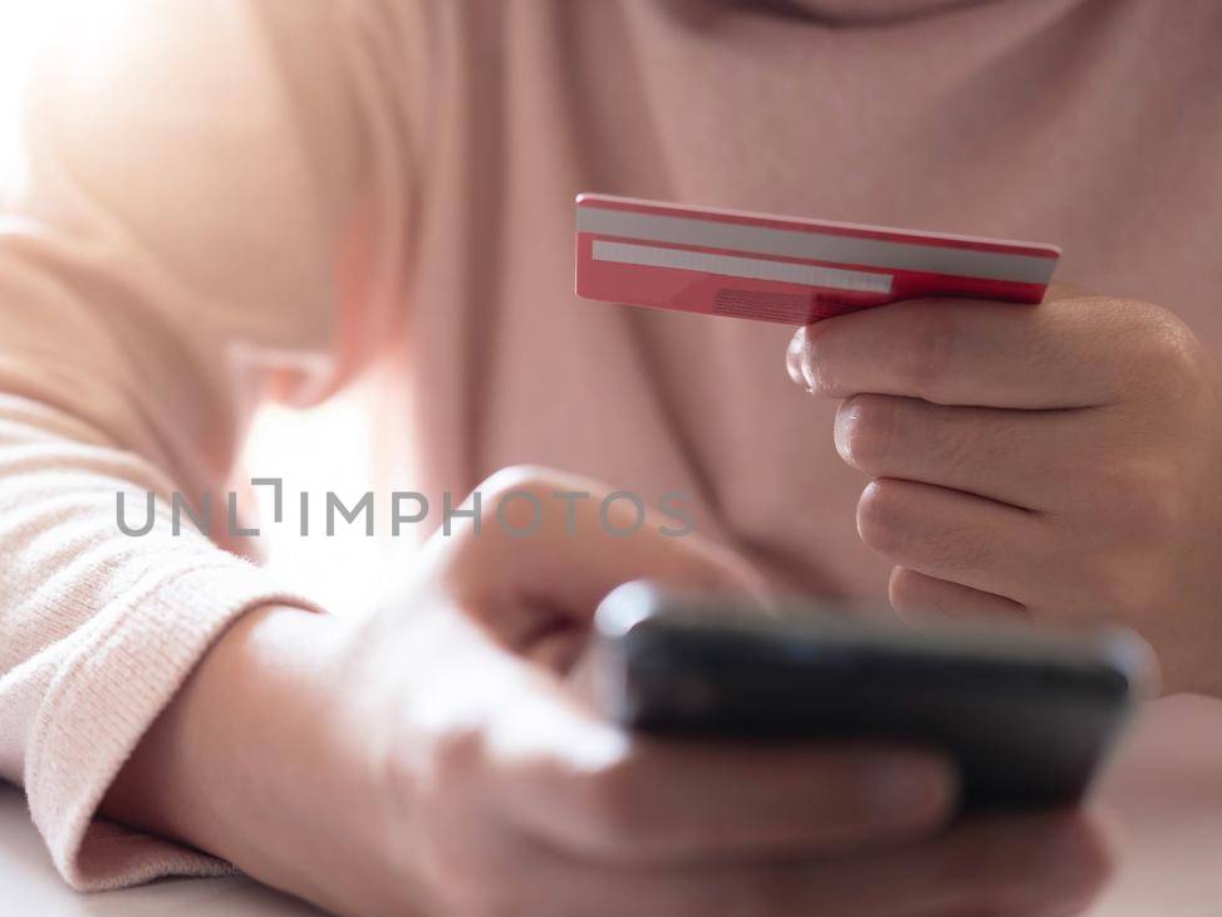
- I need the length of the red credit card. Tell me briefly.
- Estimated 9.2 centimetres.
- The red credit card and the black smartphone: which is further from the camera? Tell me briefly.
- The red credit card is further away.
